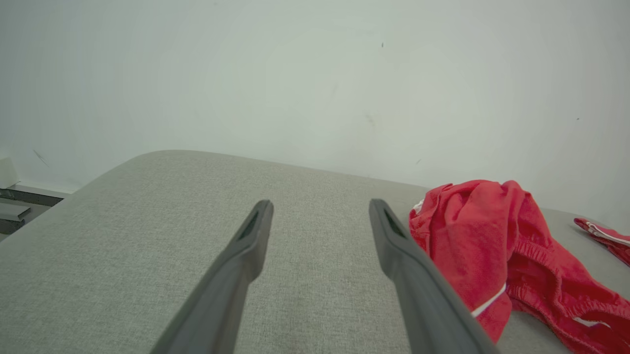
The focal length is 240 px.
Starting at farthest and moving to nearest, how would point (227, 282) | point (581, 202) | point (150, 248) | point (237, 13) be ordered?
1. point (581, 202)
2. point (237, 13)
3. point (150, 248)
4. point (227, 282)

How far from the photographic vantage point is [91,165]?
2.233ft

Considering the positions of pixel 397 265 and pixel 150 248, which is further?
pixel 150 248

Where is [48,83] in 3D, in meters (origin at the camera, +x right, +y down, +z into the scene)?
(-0.673, -0.218, 0.579)

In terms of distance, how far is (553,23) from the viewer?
0.519 metres

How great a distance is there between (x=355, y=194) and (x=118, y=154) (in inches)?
26.52

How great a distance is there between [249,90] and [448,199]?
1.616 ft

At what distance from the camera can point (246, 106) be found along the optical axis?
598 millimetres

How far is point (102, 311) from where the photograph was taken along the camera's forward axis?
0.179 meters

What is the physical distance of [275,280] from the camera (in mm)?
225

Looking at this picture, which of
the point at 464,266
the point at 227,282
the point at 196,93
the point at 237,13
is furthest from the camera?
the point at 196,93

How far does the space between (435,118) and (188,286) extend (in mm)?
618

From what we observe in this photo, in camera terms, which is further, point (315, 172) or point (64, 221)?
point (315, 172)

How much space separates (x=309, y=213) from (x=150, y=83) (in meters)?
0.539

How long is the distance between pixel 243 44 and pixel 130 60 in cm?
27.6

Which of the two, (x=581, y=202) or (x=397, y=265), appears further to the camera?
(x=581, y=202)

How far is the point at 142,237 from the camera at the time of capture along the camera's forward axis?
0.810ft

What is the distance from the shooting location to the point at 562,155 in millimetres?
656

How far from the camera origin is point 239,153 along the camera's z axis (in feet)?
2.136

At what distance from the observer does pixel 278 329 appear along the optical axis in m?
0.189

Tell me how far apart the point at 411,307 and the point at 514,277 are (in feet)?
0.796

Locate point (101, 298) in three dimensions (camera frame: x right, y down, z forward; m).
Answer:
(-0.172, 0.104, 0.188)

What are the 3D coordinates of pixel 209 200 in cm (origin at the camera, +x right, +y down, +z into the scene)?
(-13.7, 4.0, 31.7)
